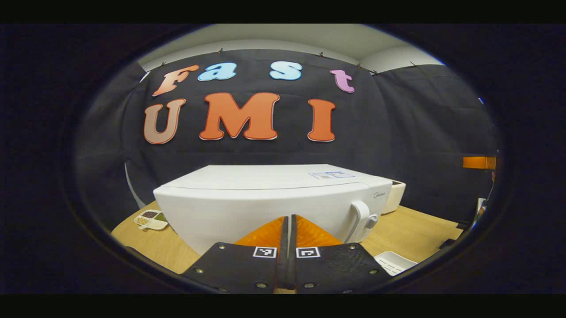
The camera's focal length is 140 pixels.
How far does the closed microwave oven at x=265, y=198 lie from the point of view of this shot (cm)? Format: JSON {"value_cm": 14.6}
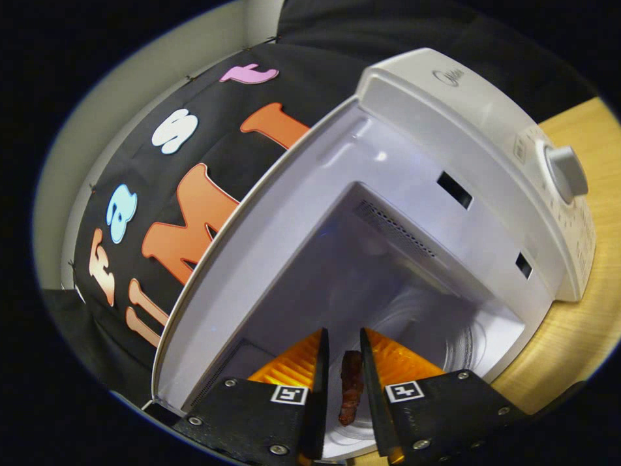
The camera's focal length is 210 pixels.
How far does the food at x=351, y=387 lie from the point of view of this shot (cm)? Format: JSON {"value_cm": 8.6}
